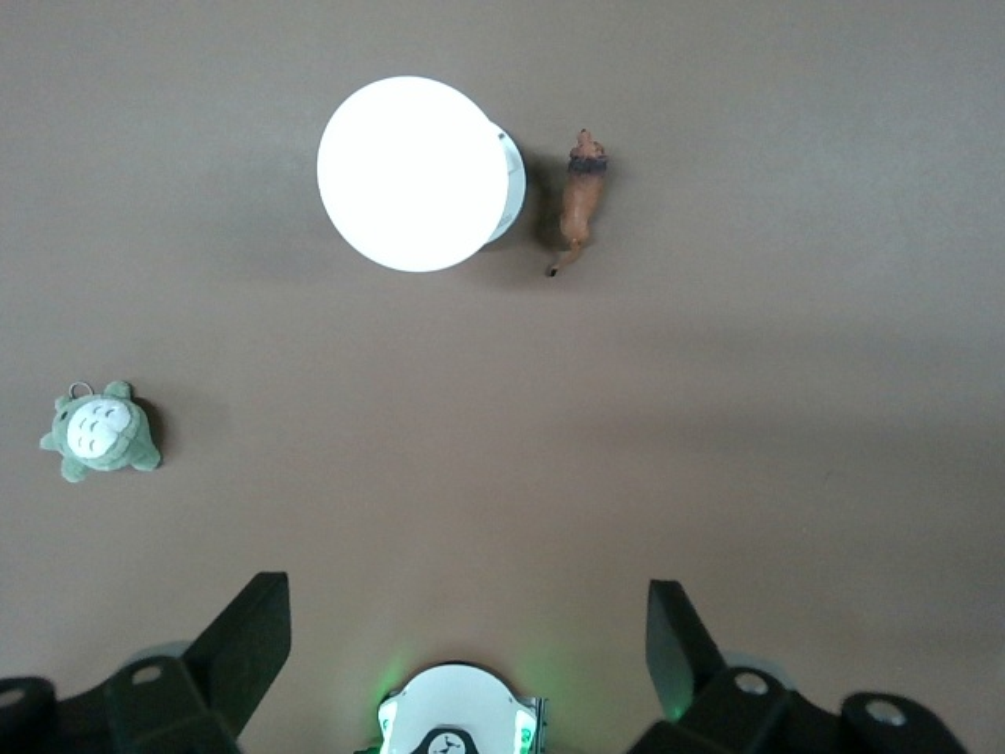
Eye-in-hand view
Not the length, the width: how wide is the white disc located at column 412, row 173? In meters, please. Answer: 0.117 meters
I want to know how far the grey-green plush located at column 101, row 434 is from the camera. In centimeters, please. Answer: 59.8 centimeters
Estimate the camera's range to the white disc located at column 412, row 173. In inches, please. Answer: 14.4 inches
